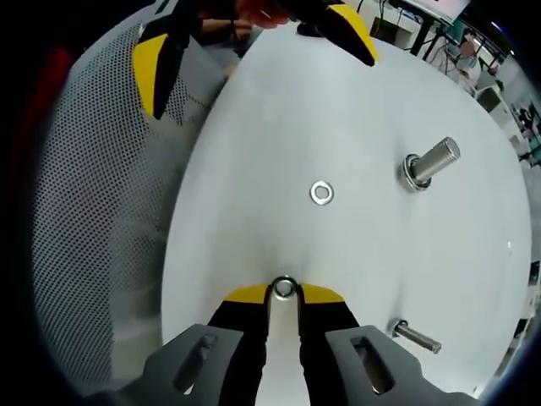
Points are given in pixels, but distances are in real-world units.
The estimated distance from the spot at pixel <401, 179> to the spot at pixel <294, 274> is 13 cm.
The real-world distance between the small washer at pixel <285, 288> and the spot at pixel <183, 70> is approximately 24 cm.
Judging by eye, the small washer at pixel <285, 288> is 12 cm from the camera.
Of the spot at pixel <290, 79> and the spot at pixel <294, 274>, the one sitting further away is the spot at pixel <290, 79>.
